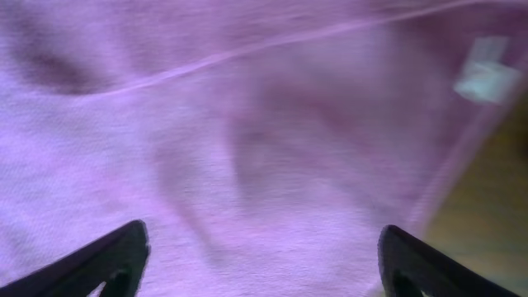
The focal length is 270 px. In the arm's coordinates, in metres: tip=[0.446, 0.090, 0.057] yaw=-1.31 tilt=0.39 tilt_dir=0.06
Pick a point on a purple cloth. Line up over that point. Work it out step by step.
Purple cloth: pixel (259, 124)
Going straight down, the gripper lands at: (252, 200)
Error right in the picture ≈ 0.003 m
Error up in the picture ≈ 0.045 m
Picture right, in the arm's axes = (cos(yaw), sin(yaw)) = (cos(-1.31), sin(-1.31)) = (0.258, -0.966)
Picture up, in the arm's axes = (-sin(yaw), cos(yaw)) = (0.966, 0.258)
Move = error right · picture right + error up · picture up = 0.003 · (0.258, -0.966) + 0.045 · (0.966, 0.258) = (0.044, 0.009) m
New position = tip + move = (0.446, 0.090) + (0.044, 0.009) = (0.490, 0.099) m
Length of the move = √(0.044² + 0.009²) = 0.045 m
Lined up to begin with (within 0.02 m)? 0.045 ≥ 0.02, so no
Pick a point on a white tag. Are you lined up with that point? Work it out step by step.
White tag: pixel (484, 85)
Going straight down, the gripper lands at: (252, 200)
Error right in the picture ≈ 0.145 m
Error up in the picture ≈ 0.071 m
Picture right, in the arm's axes = (cos(yaw), sin(yaw)) = (cos(-1.31), sin(-1.31)) = (0.258, -0.966)
Picture up, in the arm's axes = (-sin(yaw), cos(yaw)) = (0.966, 0.258)
Move = error right · picture right + error up · picture up = 0.145 · (0.258, -0.966) + 0.071 · (0.966, 0.258) = (0.106, -0.122) m
New position = tip + move = (0.446, 0.090) + (0.106, -0.122) = (0.552, -0.032) m
Length of the move = √(0.106² + (-0.122)²) = 0.162 m
Lined up (within 0.02 m)? 0.162 ≥ 0.02, so no
